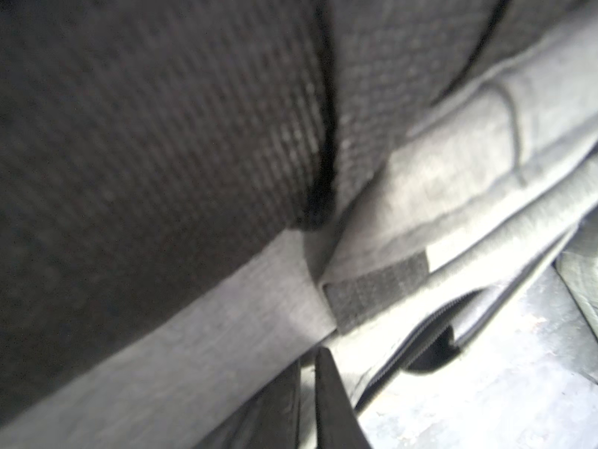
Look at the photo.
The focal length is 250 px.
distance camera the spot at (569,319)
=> 22.2 cm
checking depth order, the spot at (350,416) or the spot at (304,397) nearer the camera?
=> the spot at (350,416)
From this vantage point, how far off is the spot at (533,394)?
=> 21.8 cm
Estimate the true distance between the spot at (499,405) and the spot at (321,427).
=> 21.4 cm
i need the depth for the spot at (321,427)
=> 6.4 cm
